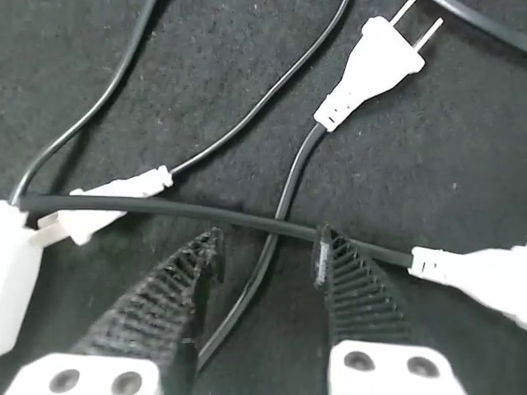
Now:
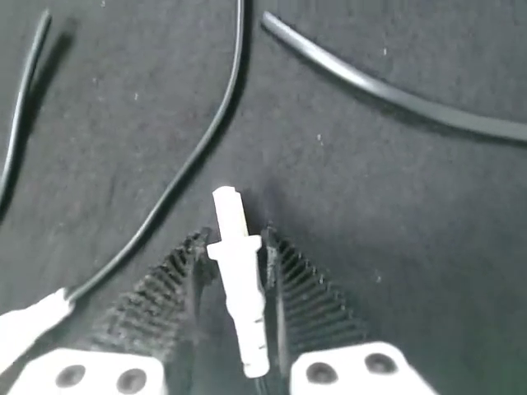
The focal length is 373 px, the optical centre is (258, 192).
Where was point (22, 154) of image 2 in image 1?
[143, 47]
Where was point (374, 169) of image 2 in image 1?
[461, 91]
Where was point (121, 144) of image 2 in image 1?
[235, 47]
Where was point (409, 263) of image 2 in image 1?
[485, 176]
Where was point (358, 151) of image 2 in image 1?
[448, 74]
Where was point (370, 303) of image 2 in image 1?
[446, 208]
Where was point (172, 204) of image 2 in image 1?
[273, 104]
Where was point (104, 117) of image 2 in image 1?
[224, 23]
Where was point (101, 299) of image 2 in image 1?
[196, 182]
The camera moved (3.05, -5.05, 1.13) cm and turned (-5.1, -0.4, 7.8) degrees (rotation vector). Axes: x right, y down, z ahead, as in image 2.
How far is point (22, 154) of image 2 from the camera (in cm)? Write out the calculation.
In image 1: (143, 47)
Lens distortion: small
With the camera's turn undone = (143, 47) rotated by (5.1, 0.4, -7.8) degrees = (120, 26)
Parallax in y = 26 - 154 = -128 px
Pixels from centre = 26 - 192 = -166 px
Depth = (focal length * move down - pixels from centre * move ahead) / parallax = (373 * (-5.05) - (-166) * 1.13) / (-128) = (-1883.65 - (-187.58)) / (-128) = -1696.07 / (-128) = 13.3 cm
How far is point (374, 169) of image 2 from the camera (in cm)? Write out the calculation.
In image 1: (461, 91)
Lens distortion: small
With the camera's turn undone = (461, 91) rotated by (5.1, 0.4, -7.8) degrees = (453, 26)
Parallax in y = 26 - 169 = -143 px
Pixels from centre = 26 - 192 = -166 px
Depth = (focal length * move down - pixels from centre * move ahead) / parallax = (373 * (-5.05) - (-166) * 1.13) / (-143) = (-1883.65 - (-187.58)) / (-143) = -1696.07 / (-143) = 11.9 cm
